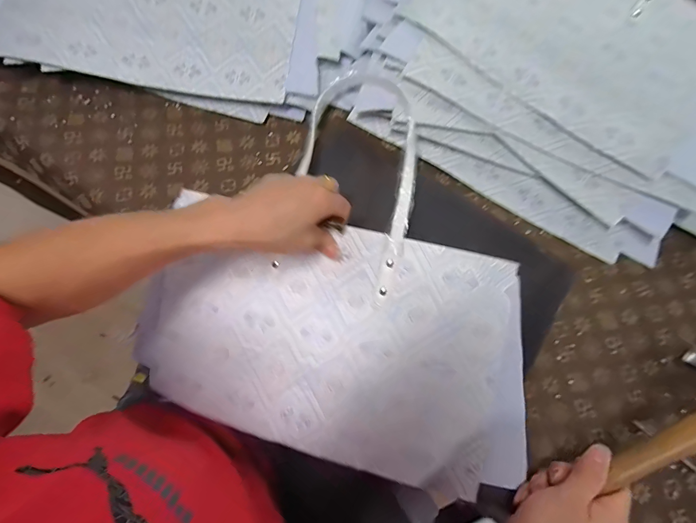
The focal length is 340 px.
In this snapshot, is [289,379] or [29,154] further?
[29,154]

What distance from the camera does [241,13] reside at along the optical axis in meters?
0.503

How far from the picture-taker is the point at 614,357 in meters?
0.440

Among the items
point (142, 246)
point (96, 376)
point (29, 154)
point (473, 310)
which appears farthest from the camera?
point (96, 376)

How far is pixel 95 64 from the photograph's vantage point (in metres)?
0.483

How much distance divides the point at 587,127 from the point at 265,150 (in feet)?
1.445

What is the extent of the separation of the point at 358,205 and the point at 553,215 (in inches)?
10.81

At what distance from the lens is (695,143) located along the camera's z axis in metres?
0.444

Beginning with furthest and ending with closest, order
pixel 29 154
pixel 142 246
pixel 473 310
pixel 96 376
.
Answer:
1. pixel 96 376
2. pixel 29 154
3. pixel 473 310
4. pixel 142 246

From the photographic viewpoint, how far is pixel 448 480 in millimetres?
383

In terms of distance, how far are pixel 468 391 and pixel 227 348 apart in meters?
0.287

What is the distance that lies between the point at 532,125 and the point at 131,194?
554 millimetres

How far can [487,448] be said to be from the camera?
0.381 meters

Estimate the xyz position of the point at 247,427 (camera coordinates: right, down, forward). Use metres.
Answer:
(-0.121, 0.199, 0.409)

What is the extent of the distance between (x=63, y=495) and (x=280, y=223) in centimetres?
24.1

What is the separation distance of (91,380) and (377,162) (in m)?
1.127

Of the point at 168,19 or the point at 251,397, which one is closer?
the point at 251,397

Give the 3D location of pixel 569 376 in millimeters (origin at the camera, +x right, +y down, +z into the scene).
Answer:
(274, 143, 432)

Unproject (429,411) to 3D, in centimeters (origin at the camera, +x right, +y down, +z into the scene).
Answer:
(9.1, 17.0, 39.0)

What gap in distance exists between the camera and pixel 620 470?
329mm

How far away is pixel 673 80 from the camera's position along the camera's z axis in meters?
0.464

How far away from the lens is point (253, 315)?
1.371 ft

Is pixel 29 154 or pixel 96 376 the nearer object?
pixel 29 154
